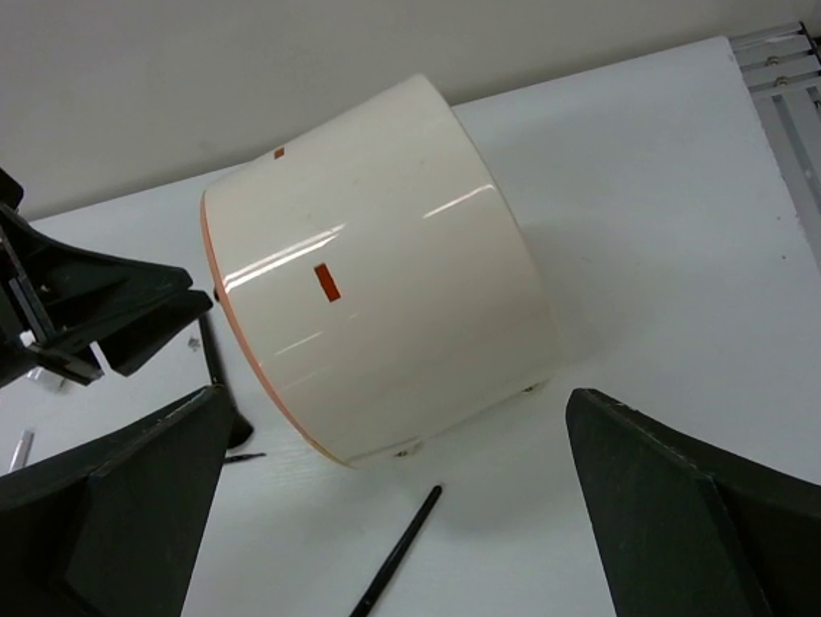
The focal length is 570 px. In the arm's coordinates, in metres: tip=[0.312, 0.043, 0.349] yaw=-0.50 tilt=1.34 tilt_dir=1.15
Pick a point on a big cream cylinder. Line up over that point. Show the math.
Big cream cylinder: pixel (382, 293)
Spot straight below the gripper: (547, 542)
Gap right in the picture ~ -0.051 m
Gap up in the picture ~ 0.106 m
Picture right, in the arm's axes = (cos(yaw), sin(yaw)) = (cos(-0.50), sin(-0.50)) = (0.878, -0.479)
Picture up, in the arm's axes = (-sin(yaw), cos(yaw)) = (0.479, 0.878)
Move = gap right * picture right + gap up * picture up = -0.051 * (0.878, -0.479) + 0.106 * (0.479, 0.878) = (0.006, 0.117) m
Goal = tip + move = (0.312, 0.043) + (0.006, 0.117) = (0.318, 0.160) m
Distance to move = sqrt(0.006**2 + 0.117**2) = 0.117 m
Lined up before moving (within 0.02 m)? 0.117 >= 0.02, so no
